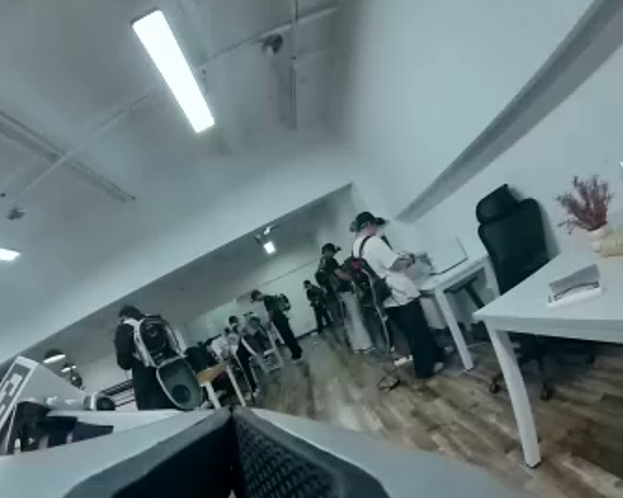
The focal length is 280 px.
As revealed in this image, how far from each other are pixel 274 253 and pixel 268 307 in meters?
0.992

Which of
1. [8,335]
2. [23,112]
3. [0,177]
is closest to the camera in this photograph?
[23,112]

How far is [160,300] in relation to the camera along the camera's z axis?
4.474 meters

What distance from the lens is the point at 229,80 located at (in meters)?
2.495

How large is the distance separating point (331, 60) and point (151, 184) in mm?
2660

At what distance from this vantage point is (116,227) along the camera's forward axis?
319.7cm

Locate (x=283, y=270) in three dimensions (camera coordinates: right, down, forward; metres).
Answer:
(-0.469, 0.365, 4.850)

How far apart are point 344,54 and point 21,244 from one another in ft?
16.070

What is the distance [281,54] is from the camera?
2471mm

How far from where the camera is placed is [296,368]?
4625 millimetres

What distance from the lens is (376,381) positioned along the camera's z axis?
9.279ft

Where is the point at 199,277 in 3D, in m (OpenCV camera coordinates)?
(-1.933, 0.495, 4.639)

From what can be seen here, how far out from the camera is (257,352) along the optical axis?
4250 millimetres

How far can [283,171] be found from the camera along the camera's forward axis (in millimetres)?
3511

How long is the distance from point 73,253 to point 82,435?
430.0 cm

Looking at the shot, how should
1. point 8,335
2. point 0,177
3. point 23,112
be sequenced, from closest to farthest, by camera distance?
point 23,112 → point 0,177 → point 8,335

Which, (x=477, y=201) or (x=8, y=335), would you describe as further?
(x=8, y=335)

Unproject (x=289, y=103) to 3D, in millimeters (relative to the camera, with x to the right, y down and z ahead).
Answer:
(-198, -1695, 3143)

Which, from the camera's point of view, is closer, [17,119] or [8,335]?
[17,119]

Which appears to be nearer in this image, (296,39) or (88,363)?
(296,39)

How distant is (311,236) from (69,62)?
4.146 metres

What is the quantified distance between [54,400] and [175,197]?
143.64 inches

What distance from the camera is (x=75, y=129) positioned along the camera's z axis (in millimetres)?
1947
